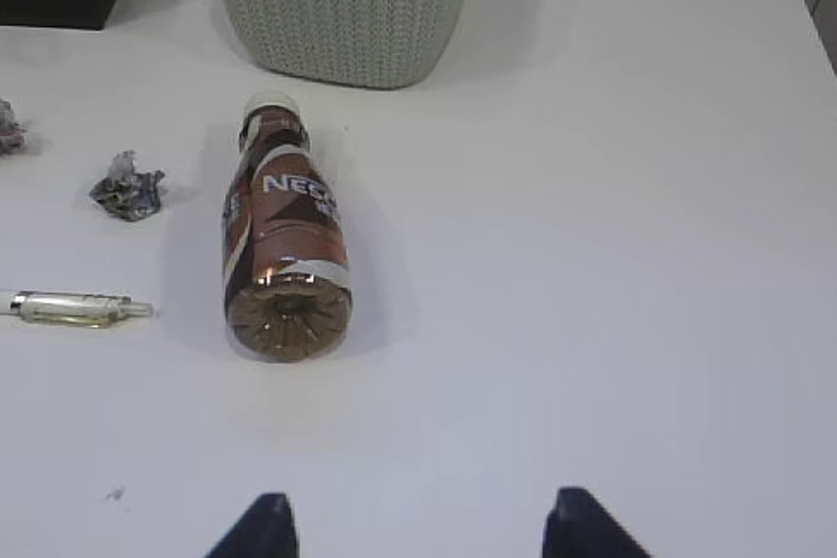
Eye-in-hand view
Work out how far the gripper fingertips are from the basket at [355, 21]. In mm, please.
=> 426mm.
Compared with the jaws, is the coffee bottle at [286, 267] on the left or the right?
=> Left.
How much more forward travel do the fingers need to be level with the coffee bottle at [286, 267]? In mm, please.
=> 245mm.
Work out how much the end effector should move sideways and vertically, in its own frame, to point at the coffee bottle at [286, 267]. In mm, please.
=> 52mm to the left; 50mm down.
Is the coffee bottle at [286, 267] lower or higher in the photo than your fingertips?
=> Higher.
